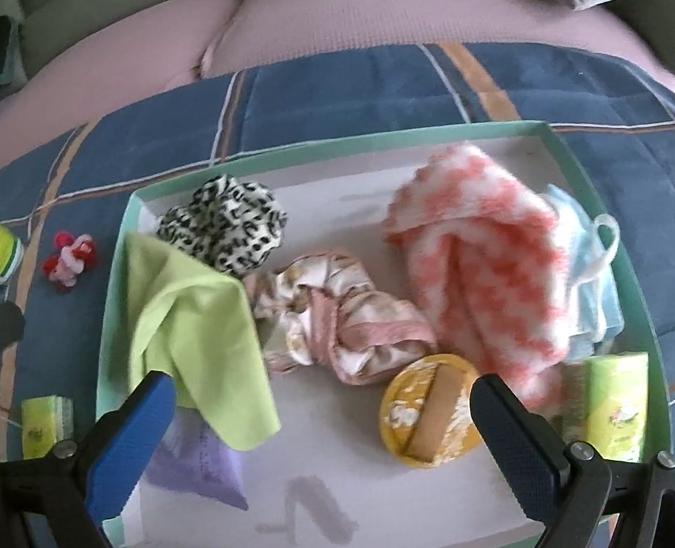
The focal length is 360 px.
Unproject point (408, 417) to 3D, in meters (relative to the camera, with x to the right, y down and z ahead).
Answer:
(0.031, 0.061, 0.139)

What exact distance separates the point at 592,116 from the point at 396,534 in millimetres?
333

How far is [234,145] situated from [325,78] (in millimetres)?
108

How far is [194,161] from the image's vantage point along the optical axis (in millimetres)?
255

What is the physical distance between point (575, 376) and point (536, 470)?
9.0 centimetres

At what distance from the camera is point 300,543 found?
0.441 feet

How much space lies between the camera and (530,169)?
0.676ft

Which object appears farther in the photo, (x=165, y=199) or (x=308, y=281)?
(x=165, y=199)

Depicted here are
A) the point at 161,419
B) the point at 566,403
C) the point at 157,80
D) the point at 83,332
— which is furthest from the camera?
the point at 157,80

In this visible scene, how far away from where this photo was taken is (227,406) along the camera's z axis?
0.15m

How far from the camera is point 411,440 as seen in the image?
0.446ft

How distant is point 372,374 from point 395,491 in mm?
60

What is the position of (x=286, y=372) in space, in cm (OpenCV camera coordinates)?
(-2.5, 5.0, 17.4)

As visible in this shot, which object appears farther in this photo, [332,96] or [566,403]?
[332,96]

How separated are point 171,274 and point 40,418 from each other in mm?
148

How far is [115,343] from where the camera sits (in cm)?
17.1

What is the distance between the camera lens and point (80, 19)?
572 mm

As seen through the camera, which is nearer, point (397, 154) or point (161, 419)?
point (161, 419)

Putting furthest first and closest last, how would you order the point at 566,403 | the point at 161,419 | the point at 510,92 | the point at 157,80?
the point at 157,80 → the point at 510,92 → the point at 566,403 → the point at 161,419

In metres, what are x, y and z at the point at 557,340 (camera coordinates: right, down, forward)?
(0.089, 0.027, 0.122)

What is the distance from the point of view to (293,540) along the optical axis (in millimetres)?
135

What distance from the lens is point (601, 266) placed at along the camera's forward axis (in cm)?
13.1

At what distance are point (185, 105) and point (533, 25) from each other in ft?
1.46
